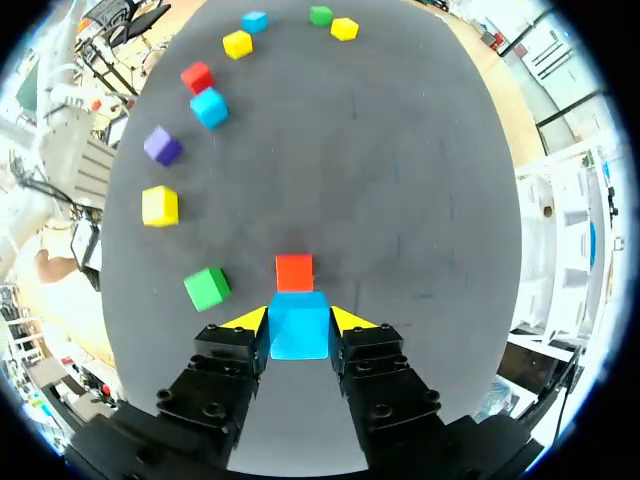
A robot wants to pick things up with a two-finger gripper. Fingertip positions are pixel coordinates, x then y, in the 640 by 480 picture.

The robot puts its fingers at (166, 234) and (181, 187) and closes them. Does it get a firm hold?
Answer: Yes

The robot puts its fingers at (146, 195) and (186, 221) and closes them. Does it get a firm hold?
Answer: Yes

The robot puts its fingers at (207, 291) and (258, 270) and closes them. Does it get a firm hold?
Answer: No

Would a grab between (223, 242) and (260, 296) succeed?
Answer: No

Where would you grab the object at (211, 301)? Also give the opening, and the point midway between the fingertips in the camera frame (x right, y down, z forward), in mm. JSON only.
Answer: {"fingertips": [[196, 258], [227, 313]], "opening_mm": 64, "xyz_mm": [-95, 53, 191]}

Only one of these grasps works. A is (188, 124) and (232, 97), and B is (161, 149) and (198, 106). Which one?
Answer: A

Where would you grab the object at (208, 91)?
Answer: [[193, 126], [230, 99]]

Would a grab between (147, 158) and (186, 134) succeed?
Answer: Yes

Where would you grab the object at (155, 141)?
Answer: [[150, 171], [187, 132]]

